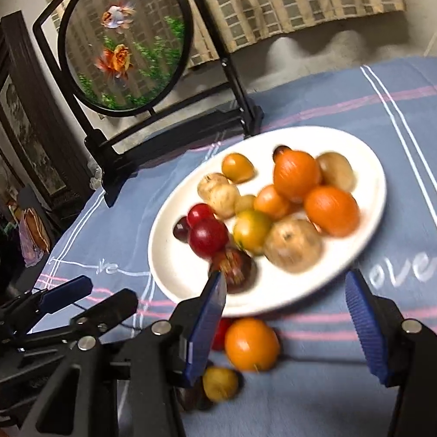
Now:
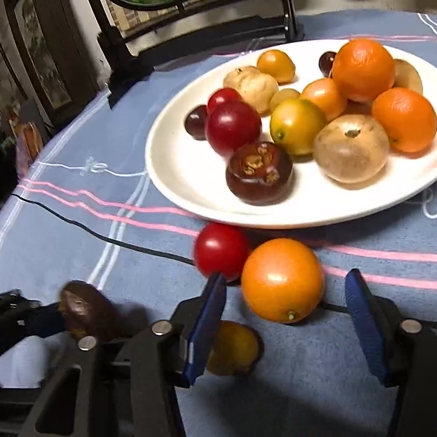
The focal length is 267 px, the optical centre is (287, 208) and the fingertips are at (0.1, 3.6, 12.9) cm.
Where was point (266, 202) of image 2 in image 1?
[238, 294]
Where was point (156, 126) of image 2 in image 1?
[152, 234]
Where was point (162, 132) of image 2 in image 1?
[158, 239]
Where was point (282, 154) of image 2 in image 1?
[244, 259]
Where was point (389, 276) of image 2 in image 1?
[328, 333]
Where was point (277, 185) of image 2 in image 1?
[243, 283]
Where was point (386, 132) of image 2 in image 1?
[315, 227]
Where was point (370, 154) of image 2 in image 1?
[301, 251]
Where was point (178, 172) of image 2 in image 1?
[174, 274]
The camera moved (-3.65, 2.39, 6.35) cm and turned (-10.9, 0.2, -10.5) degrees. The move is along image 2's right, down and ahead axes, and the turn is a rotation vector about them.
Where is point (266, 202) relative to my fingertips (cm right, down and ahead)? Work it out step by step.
Match in image 1: (238, 294)
Lens distortion: too large to triangulate
Depth ≈ 15.4 cm
Right of the camera = (x - centre x) × depth / focal length = (266 - 287) × 15.4 / 267 = -1.2 cm
Down from the camera = (y - centre y) × depth / focal length = (202 - 208) × 15.4 / 267 = -0.3 cm
Offset = (right, down, depth) - fingertips = (-1.2, -0.3, 15.4) - (0.1, 3.6, 12.9) = (-1.3, -3.9, 2.5) cm
Between the fingers? no
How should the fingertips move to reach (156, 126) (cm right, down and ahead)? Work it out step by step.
Match in image 1: (152, 234)
Lens distortion: too large to triangulate
Depth ≈ 20.1 cm
Right of the camera ≈ -11.2 cm
Down from the camera ≈ -7.0 cm
Offset = (right, down, depth) - fingertips = (-11.2, -7.0, 20.1) - (0.1, 3.6, 12.9) = (-11.3, -10.6, 7.2) cm
Between the fingers? no
